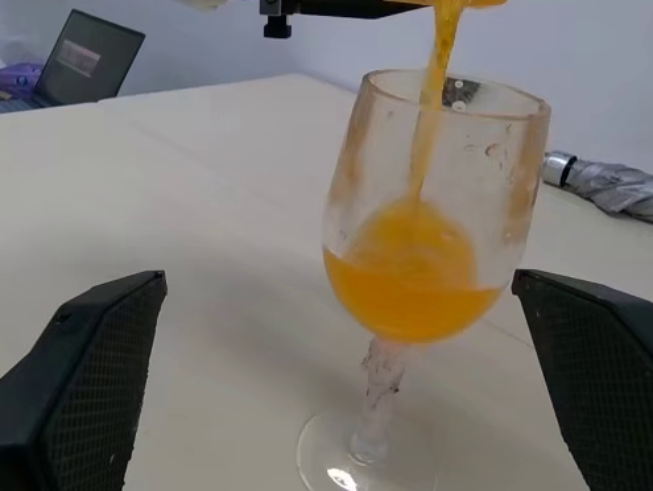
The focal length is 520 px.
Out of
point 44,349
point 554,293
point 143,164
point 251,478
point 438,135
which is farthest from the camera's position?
point 143,164

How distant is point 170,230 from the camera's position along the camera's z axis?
410mm

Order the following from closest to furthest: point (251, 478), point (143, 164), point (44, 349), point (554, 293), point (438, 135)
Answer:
point (44, 349) < point (554, 293) < point (438, 135) < point (251, 478) < point (143, 164)

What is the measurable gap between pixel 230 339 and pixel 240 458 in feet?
0.271

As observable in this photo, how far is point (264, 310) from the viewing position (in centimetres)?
33.4

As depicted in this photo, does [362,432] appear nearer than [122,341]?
No

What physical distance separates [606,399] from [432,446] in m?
0.195

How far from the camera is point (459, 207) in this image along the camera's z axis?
0.162m

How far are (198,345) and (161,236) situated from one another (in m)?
0.132

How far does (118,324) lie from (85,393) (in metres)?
0.014

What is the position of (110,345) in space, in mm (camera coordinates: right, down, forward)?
(-32, 15, 74)

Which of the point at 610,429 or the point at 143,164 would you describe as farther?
the point at 143,164

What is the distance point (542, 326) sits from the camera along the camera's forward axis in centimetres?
9.8

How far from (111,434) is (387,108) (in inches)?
4.60

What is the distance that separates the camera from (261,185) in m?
0.506

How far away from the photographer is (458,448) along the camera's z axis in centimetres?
25.9

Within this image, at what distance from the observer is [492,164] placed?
0.157 metres

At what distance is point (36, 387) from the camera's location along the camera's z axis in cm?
6.1

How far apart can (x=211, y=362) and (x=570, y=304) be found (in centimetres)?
23.1

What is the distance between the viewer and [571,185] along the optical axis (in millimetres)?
579

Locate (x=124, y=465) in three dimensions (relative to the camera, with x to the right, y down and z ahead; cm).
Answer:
(-3.1, 3.4, 7.7)

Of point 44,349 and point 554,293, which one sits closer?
point 44,349

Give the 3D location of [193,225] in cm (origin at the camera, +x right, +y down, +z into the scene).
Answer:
(-11.0, -1.7, 42.1)
